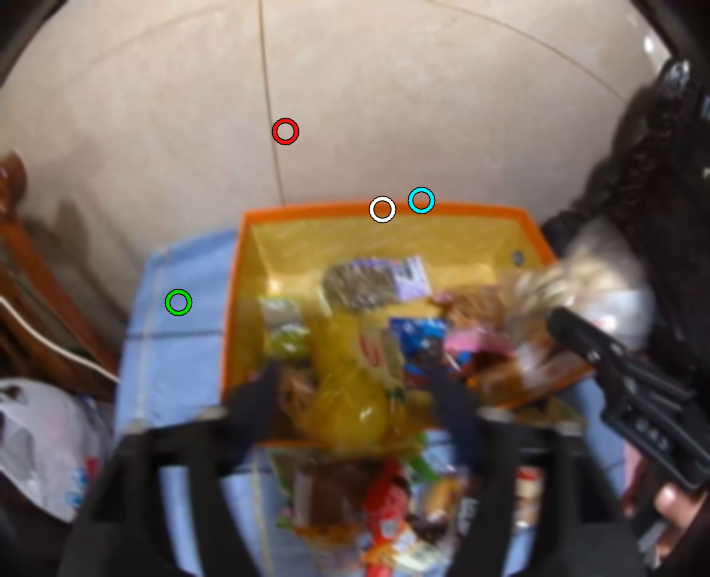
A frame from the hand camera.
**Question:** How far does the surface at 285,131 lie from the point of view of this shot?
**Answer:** 25.4 cm.

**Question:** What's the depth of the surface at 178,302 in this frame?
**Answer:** 32.0 cm.

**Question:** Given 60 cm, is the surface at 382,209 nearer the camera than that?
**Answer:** Yes.

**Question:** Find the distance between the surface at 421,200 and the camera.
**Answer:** 35.7 cm.

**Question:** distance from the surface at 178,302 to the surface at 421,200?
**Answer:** 36.5 cm.

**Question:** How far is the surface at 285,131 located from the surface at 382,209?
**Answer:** 13.8 cm.

